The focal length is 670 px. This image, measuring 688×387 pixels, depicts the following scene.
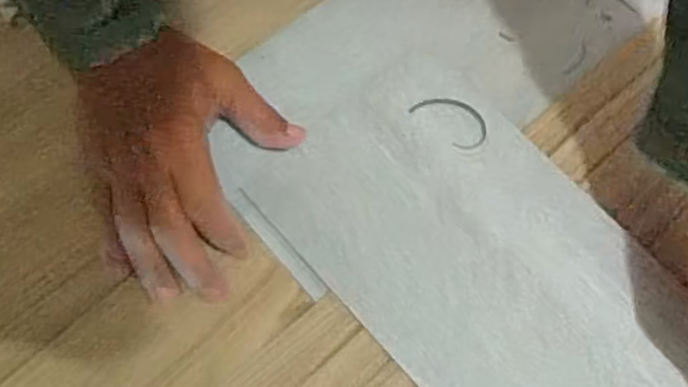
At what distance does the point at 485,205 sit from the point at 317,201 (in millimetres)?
99

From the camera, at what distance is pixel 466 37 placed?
17.43 inches

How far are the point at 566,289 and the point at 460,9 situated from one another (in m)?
0.194

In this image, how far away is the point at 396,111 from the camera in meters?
0.416

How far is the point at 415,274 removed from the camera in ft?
1.266

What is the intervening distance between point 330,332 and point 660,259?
194mm

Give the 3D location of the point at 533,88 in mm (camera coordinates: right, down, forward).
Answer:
(119, -66, 430)

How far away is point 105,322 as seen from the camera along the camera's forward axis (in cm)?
37.4

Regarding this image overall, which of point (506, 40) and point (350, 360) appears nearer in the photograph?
point (350, 360)

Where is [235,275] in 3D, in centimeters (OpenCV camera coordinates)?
(-6.3, 4.8, 38.4)

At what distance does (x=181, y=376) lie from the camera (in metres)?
0.366

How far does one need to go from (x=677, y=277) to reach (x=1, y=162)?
40.0cm

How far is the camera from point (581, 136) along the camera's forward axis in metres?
0.419

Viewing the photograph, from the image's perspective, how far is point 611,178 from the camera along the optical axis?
0.413 meters

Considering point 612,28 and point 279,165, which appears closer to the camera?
point 279,165

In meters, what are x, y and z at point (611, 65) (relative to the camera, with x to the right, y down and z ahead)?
(0.170, -0.081, 0.438)

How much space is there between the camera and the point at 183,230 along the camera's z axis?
359 millimetres

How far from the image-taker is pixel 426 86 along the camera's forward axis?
1.395ft

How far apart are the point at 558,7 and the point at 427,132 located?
0.130 meters

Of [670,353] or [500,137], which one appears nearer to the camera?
[670,353]

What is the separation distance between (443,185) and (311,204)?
79 millimetres
